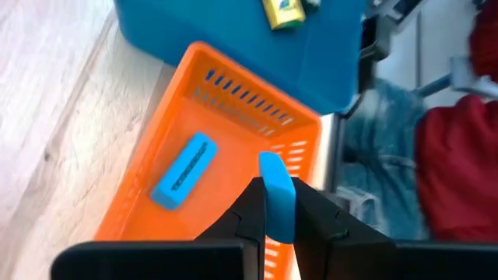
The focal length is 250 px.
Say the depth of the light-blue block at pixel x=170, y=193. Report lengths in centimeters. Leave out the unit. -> 17.2
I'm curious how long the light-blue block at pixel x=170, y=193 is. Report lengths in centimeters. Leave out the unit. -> 5.8
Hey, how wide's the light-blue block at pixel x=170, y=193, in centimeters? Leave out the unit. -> 2.1
